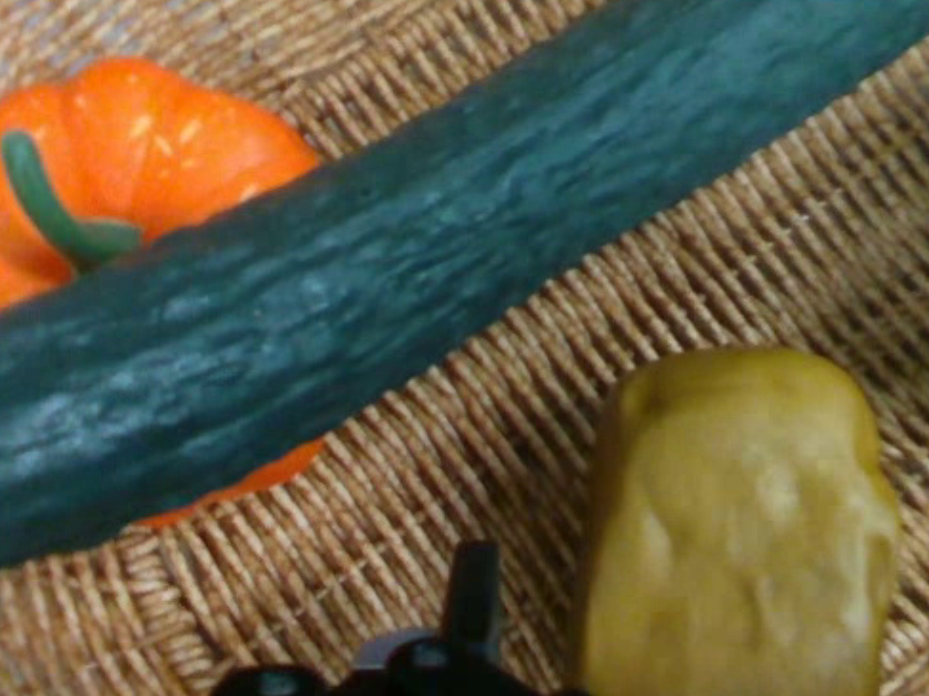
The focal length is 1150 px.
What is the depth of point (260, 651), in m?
0.226
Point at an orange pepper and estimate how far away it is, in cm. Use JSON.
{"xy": [145, 149], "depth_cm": 19.1}
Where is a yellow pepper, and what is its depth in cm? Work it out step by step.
Position in the image: (735, 592)
Opposite edges: (588, 539), (894, 571)
Size in pixels = √((894 - 588)² + (571 - 539)²) = 308 px
Actual size ≈ 5.0 cm
Distance from the camera = focal length × actual size / size in pixels = 1150 × 5.0 / 308 = 18.7 cm
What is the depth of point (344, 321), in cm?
16.1
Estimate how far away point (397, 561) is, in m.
0.233
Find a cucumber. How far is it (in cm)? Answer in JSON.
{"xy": [115, 397], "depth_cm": 14.3}
